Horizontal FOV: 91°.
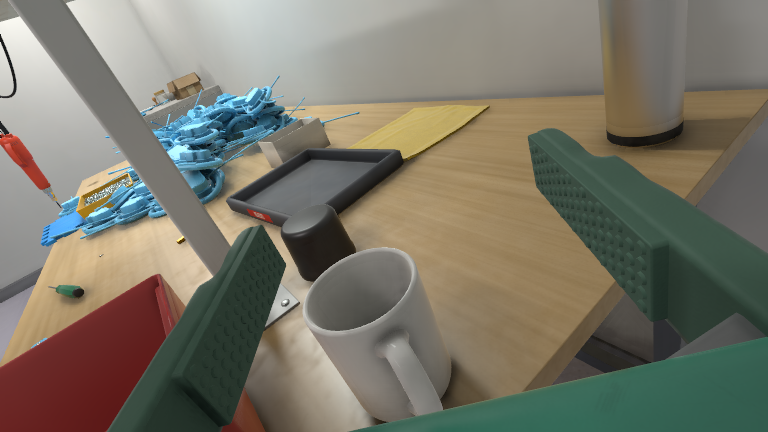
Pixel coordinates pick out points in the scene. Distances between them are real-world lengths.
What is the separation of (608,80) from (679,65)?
0.063 meters

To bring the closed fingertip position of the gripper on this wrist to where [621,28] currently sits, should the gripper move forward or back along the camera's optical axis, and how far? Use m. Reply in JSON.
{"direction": "forward", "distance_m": 0.237}

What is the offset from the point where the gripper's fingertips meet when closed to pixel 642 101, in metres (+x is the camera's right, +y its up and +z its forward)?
(0.276, 0.120, 0.262)

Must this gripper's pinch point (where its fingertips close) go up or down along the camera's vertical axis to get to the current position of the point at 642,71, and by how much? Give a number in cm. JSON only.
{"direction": "up", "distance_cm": 14.7}

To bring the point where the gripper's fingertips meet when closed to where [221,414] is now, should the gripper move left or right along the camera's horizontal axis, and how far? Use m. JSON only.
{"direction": "left", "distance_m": 0.047}

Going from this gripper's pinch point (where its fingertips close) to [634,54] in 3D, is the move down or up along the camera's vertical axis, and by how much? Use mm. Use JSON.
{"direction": "up", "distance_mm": 163}

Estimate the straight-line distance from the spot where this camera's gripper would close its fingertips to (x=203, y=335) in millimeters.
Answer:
79

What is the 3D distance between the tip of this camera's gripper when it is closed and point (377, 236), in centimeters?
33.2

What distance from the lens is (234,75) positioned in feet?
6.903

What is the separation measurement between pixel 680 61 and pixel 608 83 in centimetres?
6.5

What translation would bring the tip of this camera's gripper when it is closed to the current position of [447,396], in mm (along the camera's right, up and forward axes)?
(40, -130, 117)

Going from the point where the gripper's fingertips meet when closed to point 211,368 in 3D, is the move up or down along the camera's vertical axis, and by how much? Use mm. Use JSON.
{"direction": "down", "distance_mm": 44}

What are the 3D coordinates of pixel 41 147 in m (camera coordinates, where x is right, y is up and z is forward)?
(-2.844, 0.569, 3.121)

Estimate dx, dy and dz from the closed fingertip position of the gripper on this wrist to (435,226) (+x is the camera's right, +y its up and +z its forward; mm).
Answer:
(57, -16, 304)

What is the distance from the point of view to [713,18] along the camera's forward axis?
0.468m

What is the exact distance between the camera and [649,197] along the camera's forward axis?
0.083 meters

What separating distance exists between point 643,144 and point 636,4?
15.0 centimetres

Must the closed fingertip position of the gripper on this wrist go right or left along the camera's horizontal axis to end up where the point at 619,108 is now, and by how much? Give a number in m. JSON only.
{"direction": "right", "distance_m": 0.263}

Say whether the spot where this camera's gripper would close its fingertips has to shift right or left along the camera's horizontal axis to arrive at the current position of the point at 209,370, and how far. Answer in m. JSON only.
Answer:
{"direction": "left", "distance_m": 0.050}

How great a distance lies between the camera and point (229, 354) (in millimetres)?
107
